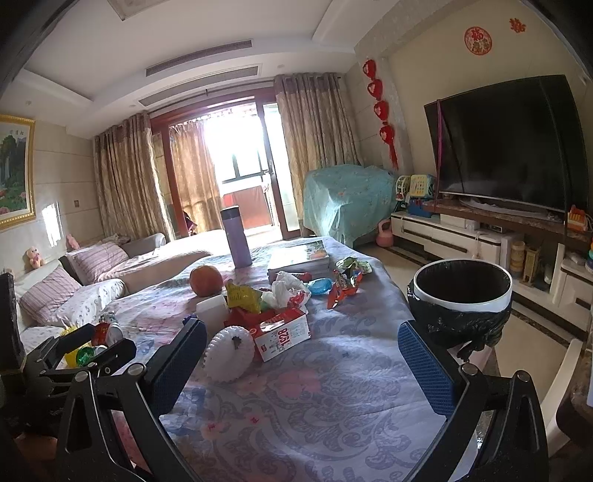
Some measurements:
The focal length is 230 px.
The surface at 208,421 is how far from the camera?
roughly 0.198 m
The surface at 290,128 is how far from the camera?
roughly 2.482 m
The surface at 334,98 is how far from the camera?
roughly 2.481 m
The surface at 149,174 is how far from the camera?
roughly 2.166 m
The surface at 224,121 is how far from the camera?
roughly 3.022 m
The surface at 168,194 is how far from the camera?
roughly 2.463 m
